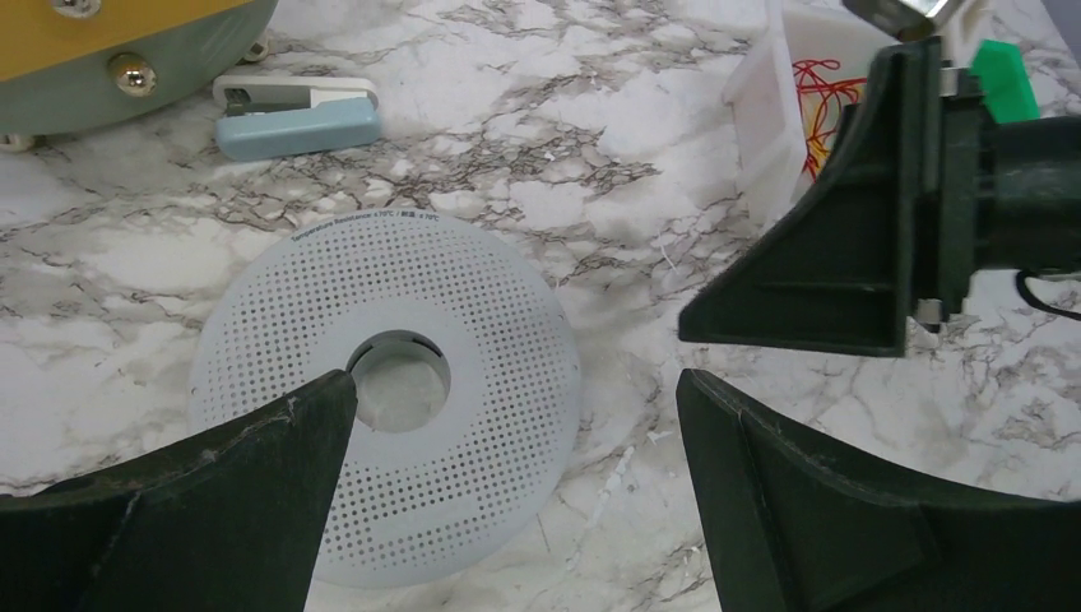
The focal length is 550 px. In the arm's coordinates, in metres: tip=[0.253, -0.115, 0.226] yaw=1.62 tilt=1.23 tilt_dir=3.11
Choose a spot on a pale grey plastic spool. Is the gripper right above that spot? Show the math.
Pale grey plastic spool: at (376, 273)
Spot straight below the gripper: (468, 446)
Gap right in the image ≈ -0.055 m
Gap up in the image ≈ 0.091 m
Image right, in the arm's axes = (cos(yaw), sin(yaw)) = (cos(1.62), sin(1.62)) = (-0.049, 0.999)
Image up, in the arm's axes = (-sin(yaw), cos(yaw)) = (-0.999, -0.049)
Move = gap right * image right + gap up * image up = -0.055 * (-0.049, 0.999) + 0.091 * (-0.999, -0.049) = (-0.088, -0.059) m
Target = tip + move = (0.253, -0.115) + (-0.088, -0.059) = (0.165, -0.174) m
Distance to move = sqrt((-0.088)^2 + (-0.059)^2) = 0.106 m
Lined up (within 0.02 m)? 0.106 >= 0.02, so no
